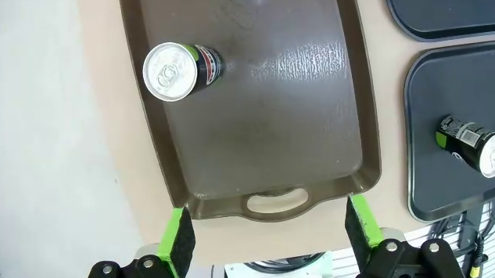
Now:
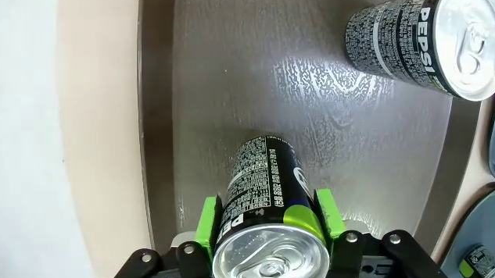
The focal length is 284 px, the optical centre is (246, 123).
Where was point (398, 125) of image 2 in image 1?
[291, 17]
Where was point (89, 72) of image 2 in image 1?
[102, 45]
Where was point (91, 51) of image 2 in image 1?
[101, 34]
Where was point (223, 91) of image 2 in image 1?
[173, 30]
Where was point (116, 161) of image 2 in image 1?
[126, 94]
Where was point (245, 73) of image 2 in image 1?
[182, 16]
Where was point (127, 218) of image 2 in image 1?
[138, 134]
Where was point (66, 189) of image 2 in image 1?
[98, 128]
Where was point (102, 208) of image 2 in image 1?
[122, 133]
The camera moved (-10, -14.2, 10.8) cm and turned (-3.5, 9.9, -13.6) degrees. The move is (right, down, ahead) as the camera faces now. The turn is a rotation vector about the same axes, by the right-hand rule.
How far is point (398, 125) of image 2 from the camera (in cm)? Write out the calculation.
Match in image 1: (291, 17)
Lens distortion: too large to triangulate
Depth ≈ 22.0 cm
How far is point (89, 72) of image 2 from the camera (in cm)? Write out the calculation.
Match in image 1: (102, 45)
Lens distortion: too large to triangulate
Depth ≈ 20.7 cm
